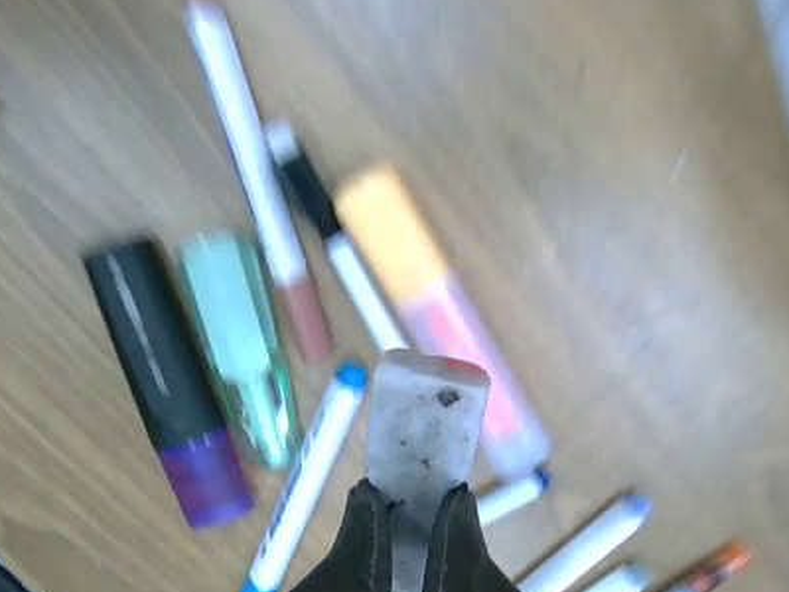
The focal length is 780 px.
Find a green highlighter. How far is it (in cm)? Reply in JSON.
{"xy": [221, 273], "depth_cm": 25.9}
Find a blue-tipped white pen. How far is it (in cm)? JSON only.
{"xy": [340, 405], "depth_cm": 27.9}
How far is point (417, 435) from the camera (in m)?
0.131
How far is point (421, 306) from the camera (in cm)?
26.2
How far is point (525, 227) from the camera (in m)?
0.272
